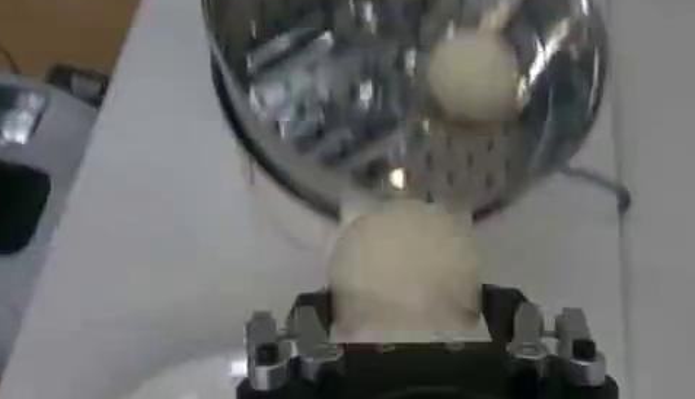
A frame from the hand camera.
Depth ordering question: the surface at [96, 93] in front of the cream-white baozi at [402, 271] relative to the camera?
No.
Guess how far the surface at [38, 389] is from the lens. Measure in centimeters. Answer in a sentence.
The camera is separated from the surface at [38, 389] by 42 centimeters.
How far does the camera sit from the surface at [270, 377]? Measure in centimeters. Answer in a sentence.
In camera coordinates, the surface at [270, 377] has a depth of 12 centimeters.
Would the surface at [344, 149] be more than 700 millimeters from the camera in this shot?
No.
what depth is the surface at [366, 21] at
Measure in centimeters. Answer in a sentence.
From the viewpoint of this photo, the surface at [366, 21] is 40 centimeters away.
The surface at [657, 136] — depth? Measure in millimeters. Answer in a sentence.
The surface at [657, 136] appears at a camera distance of 583 millimeters.
